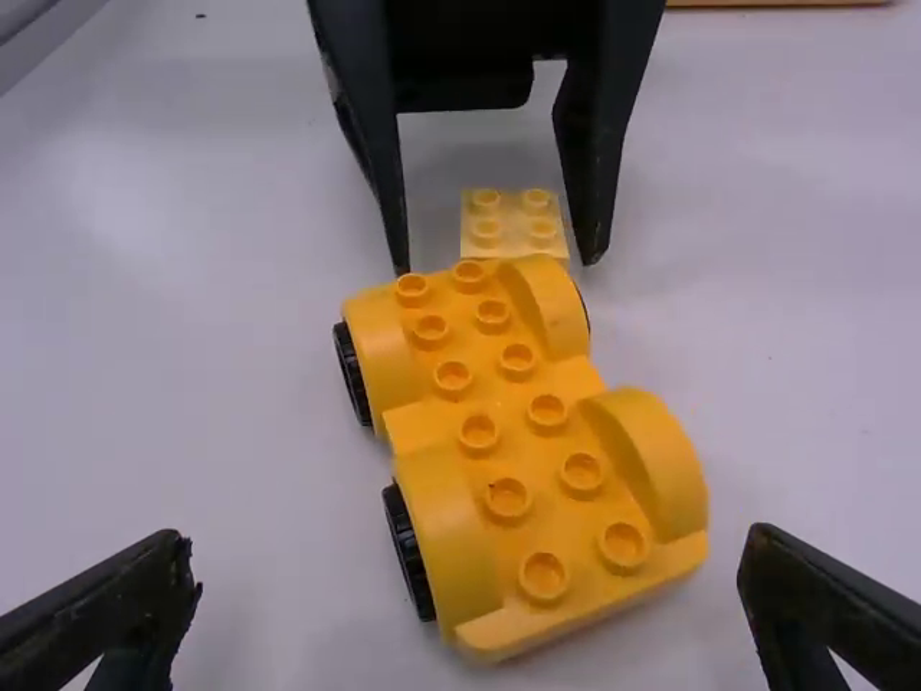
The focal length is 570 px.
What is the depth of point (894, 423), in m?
0.150
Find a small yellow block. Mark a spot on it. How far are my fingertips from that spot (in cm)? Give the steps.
Where the fingertips would meet: at (466, 559), depth ≈ 9.5 cm
Small yellow block: at (504, 223), depth ≈ 17.4 cm
Forward = object depth − fingertip depth = 17.4 − 9.5 = 7.9 cm
Right of the fingertips ≈ 1.2 cm
Down from the fingertips ≈ -7.4 cm
Total distance = √(forward² + right² + down²) = √(7.9² + 1.2² + (-7.4)²) = 10.9 cm
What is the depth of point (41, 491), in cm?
13.7
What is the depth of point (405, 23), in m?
0.180
